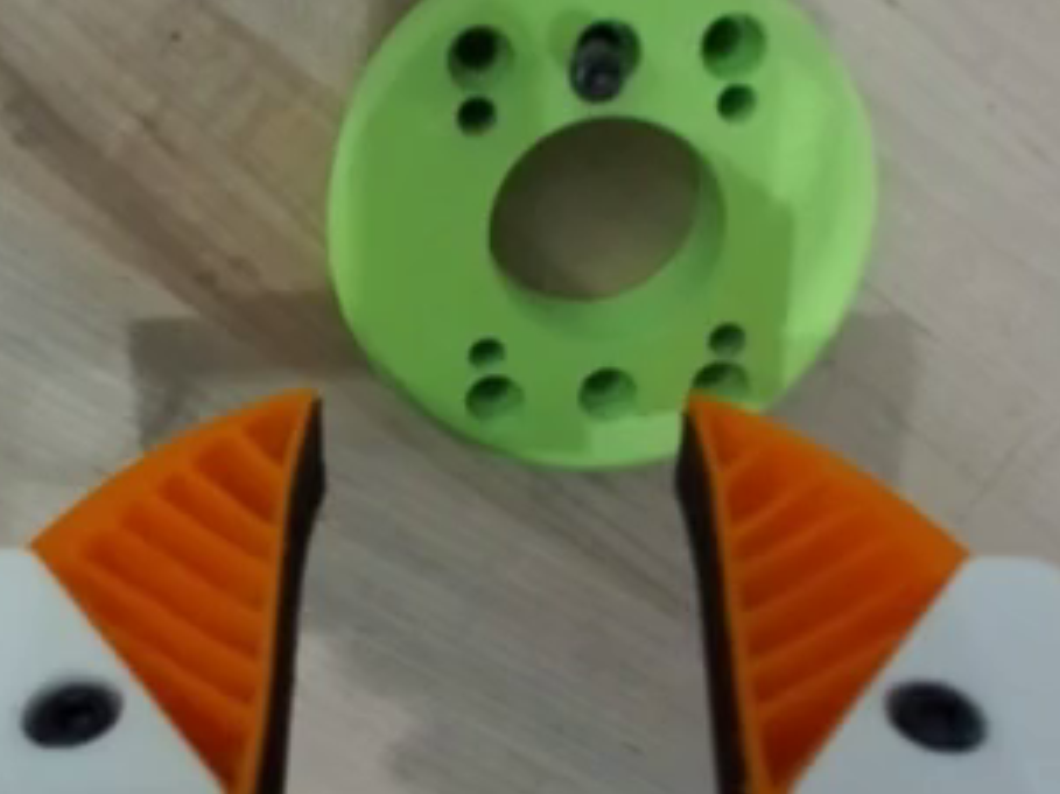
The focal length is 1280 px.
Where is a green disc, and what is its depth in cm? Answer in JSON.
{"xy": [585, 26], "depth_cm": 19.1}
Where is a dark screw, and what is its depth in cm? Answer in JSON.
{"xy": [75, 708], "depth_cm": 11.6}
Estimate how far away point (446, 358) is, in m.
0.213
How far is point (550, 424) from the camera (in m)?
0.218
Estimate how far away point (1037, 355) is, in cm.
24.2
